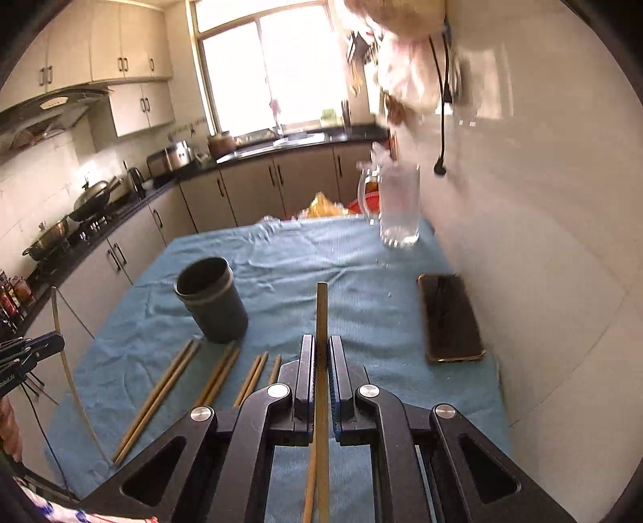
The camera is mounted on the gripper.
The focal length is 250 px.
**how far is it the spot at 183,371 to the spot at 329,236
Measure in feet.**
Somewhere around 1.3 ft.

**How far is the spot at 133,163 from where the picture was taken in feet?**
It's about 4.9 ft away.

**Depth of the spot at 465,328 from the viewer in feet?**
About 0.9 ft from the camera.

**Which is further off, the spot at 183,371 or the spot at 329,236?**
Probably the spot at 329,236.

